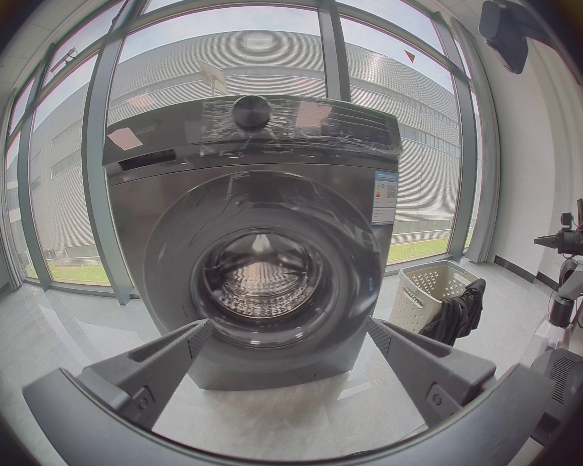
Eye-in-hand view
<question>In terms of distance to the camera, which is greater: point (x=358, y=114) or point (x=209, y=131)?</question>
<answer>point (x=358, y=114)</answer>
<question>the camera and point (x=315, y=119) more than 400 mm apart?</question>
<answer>no</answer>
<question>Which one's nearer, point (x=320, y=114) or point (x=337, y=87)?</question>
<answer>point (x=320, y=114)</answer>
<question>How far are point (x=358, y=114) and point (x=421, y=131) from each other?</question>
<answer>about 1257 mm</answer>
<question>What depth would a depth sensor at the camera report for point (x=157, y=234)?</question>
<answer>about 218 mm</answer>
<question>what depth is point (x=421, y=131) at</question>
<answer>about 958 mm</answer>
